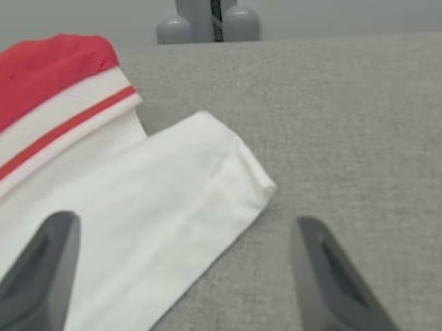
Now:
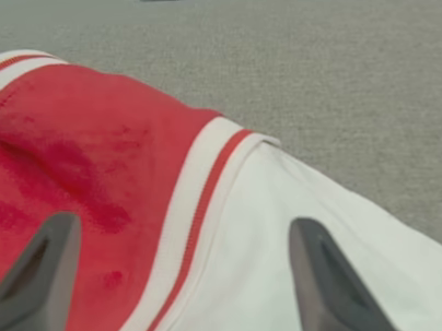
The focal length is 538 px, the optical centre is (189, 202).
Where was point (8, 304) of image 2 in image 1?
on the gripper
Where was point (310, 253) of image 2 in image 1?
on the gripper
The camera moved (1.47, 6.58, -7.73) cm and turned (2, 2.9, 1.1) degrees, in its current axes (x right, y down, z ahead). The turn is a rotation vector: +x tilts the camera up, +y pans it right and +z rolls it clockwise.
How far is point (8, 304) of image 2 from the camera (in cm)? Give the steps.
Same point in image 1: it moves with the camera, so can't triangulate
Depth ≈ 8.3 cm
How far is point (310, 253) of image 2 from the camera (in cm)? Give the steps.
Same point in image 1: it moves with the camera, so can't triangulate
Depth ≈ 9.6 cm
